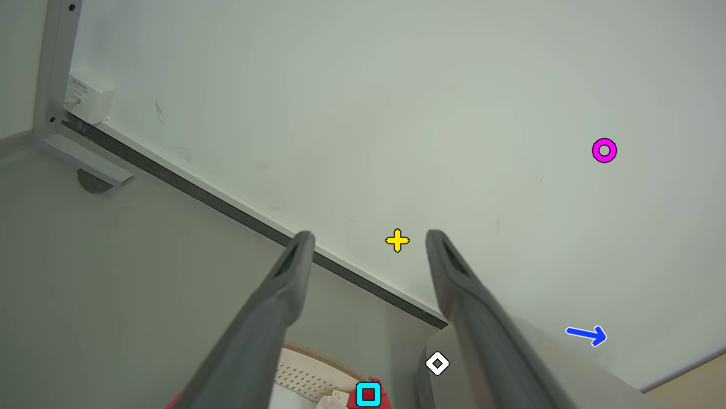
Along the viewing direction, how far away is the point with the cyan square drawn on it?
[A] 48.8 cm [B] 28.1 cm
[A]
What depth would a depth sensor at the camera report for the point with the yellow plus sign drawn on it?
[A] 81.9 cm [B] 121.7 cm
[A]
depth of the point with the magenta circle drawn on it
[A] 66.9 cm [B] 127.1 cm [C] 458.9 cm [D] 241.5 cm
[A]
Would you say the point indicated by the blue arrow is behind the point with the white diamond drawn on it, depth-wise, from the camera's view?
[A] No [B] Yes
[B]
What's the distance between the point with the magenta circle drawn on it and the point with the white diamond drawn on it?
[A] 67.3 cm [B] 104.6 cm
[A]
